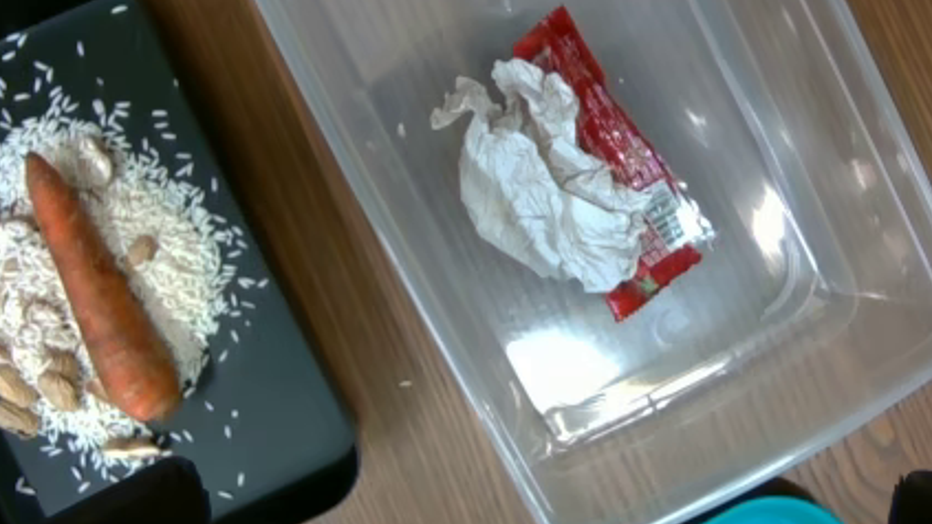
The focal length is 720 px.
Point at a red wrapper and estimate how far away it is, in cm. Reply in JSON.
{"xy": [551, 47], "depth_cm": 30.4}
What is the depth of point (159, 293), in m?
0.33
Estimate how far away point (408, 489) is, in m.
0.35
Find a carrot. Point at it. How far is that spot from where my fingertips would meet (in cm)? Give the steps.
Where the fingertips would meet: at (544, 499), depth ≈ 9.5 cm
Carrot: at (131, 355), depth ≈ 31.4 cm
Forward = object depth − fingertip depth = 31.4 − 9.5 = 21.9 cm
Right of the fingertips ≈ -18.5 cm
Down from the fingertips ≈ 1.5 cm
Distance = √(forward² + right² + down²) = √(21.9² + (-18.5)² + 1.5²) = 28.7 cm
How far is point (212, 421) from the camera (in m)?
0.34
